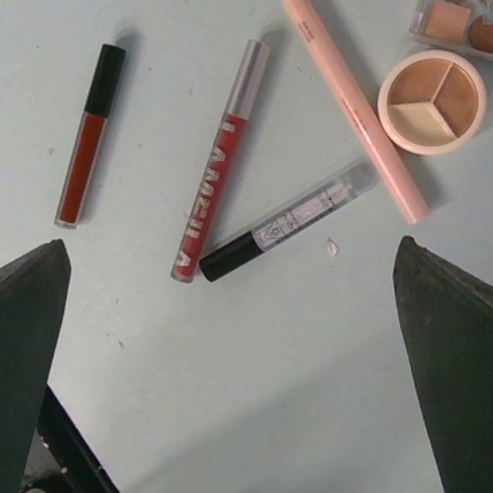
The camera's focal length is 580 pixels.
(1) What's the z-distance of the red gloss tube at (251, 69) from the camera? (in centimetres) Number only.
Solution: 29.8
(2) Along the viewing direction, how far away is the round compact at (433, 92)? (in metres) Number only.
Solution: 0.274
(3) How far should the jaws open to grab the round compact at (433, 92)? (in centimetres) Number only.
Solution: 4.8
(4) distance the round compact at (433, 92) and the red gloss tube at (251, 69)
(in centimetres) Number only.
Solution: 9.0
